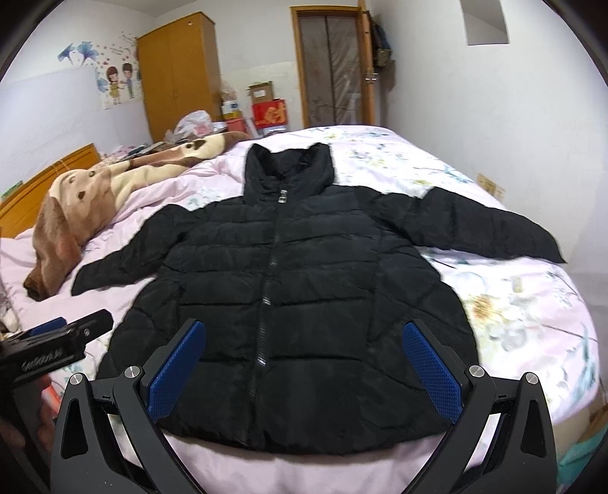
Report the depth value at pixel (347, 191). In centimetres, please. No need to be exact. 53 cm
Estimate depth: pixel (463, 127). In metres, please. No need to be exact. 1.13 m
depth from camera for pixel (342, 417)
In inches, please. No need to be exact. 7 in
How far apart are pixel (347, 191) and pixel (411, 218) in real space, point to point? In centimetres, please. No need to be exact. 19 cm
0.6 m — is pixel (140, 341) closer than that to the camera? yes
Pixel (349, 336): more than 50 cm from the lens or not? no
